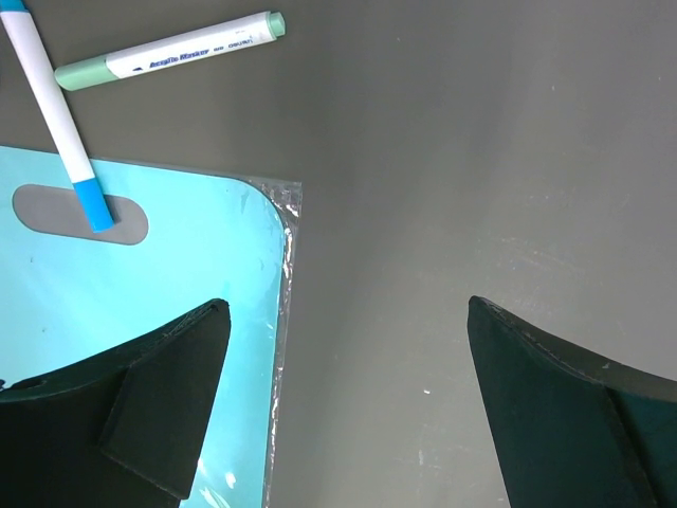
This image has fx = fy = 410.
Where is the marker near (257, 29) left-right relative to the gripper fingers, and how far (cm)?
left: 4.5 cm
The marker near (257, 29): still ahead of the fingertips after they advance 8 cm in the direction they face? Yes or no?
yes
